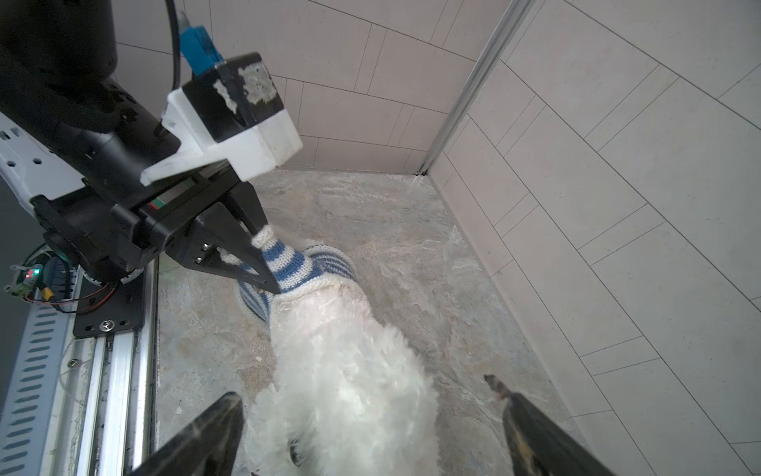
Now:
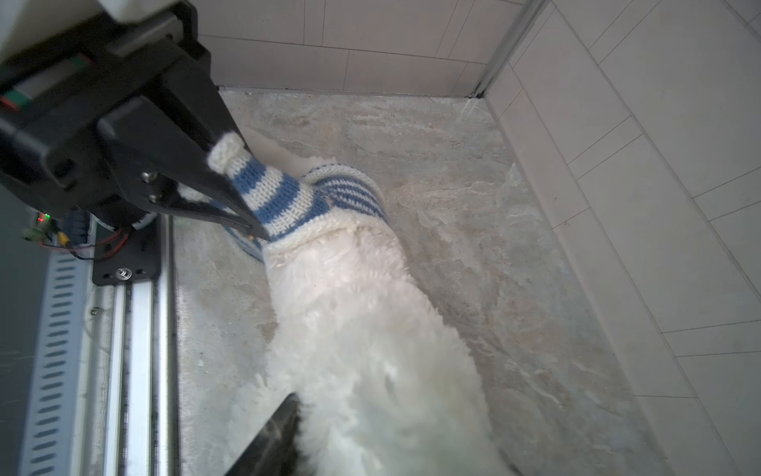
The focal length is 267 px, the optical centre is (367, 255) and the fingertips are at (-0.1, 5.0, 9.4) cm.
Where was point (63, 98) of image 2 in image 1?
[181, 204]
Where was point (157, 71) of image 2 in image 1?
[228, 188]
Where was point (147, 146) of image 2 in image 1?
[218, 231]
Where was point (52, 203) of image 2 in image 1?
[141, 261]
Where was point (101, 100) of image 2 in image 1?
[200, 204]
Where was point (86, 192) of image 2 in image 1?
[157, 254]
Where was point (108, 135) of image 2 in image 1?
[199, 224]
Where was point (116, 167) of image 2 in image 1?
[189, 240]
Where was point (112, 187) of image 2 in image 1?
[173, 251]
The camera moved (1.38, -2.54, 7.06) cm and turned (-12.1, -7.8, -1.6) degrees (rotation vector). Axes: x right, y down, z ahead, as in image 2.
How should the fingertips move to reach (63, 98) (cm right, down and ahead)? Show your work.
Same point in image 1: (181, 204)
Lens distortion: small
Without the rotation = (181, 204) rotated by (12.1, 7.8, 1.6) degrees = (223, 144)
Parallax in x = 223 - 63 = 160 px
Pixels from centre = 223 - 367 = -144 px
Depth = (focal length * move right - pixels from centre * move ahead) / parallax = (267 * 1.38 - (-144) * 7.06) / 160 = (368.46 - (-1016.64)) / 160 = 1385.1 / 160 = 8.7 cm
Right of the camera ~ -9.8 cm
Down from the camera ~ -4.8 cm
Offset = (right, down, depth) - fingertips = (-9.8, -4.8, 8.7) - (-0.1, 5.0, 9.4) = (-9.7, -9.8, -0.7) cm
Between the fingers? no
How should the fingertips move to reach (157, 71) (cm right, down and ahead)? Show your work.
Same point in image 1: (228, 188)
Lens distortion: small
Without the rotation = (228, 188) rotated by (12.1, 7.8, 1.6) degrees = (265, 126)
Parallax in x = 265 - 157 = 108 px
Pixels from centre = 265 - 367 = -102 px
Depth = (focal length * move right - pixels from centre * move ahead) / parallax = (267 * 1.38 - (-102) * 7.06) / 108 = (368.46 - (-720.12)) / 108 = 1088.58 / 108 = 10.1 cm
Right of the camera ~ -7.9 cm
Down from the camera ~ -6.5 cm
Offset = (right, down, depth) - fingertips = (-7.9, -6.5, 10.1) - (-0.1, 5.0, 9.4) = (-7.8, -11.5, 0.7) cm
Between the fingers? no
